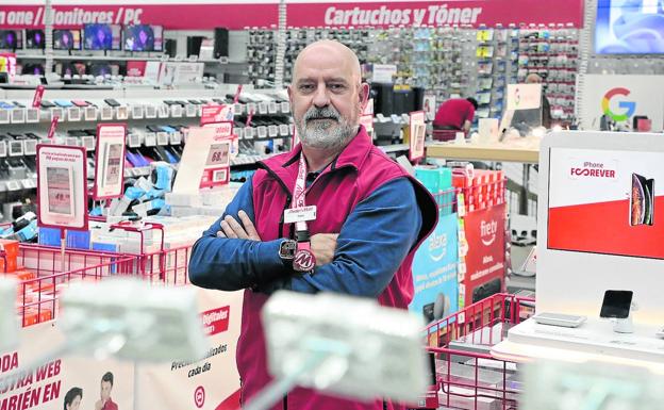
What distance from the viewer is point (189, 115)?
8344 mm

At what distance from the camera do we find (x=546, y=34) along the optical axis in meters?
13.3

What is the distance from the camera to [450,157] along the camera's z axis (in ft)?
22.4

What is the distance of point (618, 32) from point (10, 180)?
7305 mm

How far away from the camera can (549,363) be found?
82 cm

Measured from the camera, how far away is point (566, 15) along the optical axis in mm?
11875

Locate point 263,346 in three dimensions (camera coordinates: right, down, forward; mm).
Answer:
(-155, 319, 2338)

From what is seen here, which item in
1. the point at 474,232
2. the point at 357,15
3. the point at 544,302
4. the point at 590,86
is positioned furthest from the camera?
the point at 357,15

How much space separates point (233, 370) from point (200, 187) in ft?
3.74

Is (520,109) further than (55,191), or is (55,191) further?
(520,109)

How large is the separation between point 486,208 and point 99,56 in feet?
38.0

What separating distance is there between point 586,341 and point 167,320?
1.70 meters

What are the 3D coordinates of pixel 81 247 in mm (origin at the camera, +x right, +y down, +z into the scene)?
(-865, 147, 3578)

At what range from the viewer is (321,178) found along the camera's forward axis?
2375 millimetres

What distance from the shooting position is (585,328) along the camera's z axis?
2.51m

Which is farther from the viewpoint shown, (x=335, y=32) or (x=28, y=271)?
(x=335, y=32)

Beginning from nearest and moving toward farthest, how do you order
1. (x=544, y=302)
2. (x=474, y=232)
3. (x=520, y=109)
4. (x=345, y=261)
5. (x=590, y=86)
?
1. (x=345, y=261)
2. (x=544, y=302)
3. (x=474, y=232)
4. (x=520, y=109)
5. (x=590, y=86)

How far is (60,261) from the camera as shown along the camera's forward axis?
137 inches

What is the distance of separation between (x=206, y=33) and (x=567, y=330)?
568 inches

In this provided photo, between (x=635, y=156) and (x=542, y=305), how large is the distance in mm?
449

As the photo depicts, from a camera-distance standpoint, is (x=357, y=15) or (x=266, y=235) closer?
(x=266, y=235)

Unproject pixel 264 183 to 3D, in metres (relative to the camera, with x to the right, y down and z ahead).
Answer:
(-0.16, -0.05, 2.50)

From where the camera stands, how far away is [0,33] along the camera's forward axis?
701 inches
